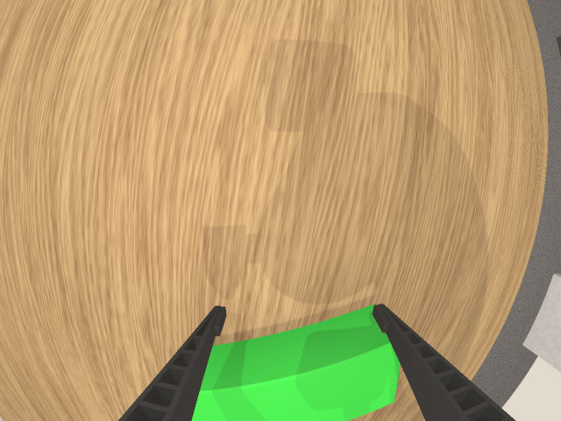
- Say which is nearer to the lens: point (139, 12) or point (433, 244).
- Point (139, 12)
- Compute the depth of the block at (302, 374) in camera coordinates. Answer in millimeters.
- 90 mm
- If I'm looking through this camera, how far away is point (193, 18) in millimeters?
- 87 mm
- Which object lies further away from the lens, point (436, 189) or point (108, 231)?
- Point (436, 189)
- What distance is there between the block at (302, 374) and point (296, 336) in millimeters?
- 26 mm
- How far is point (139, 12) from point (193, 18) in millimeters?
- 31 mm
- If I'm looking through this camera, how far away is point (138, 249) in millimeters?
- 103 mm
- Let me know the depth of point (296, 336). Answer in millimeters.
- 116 mm
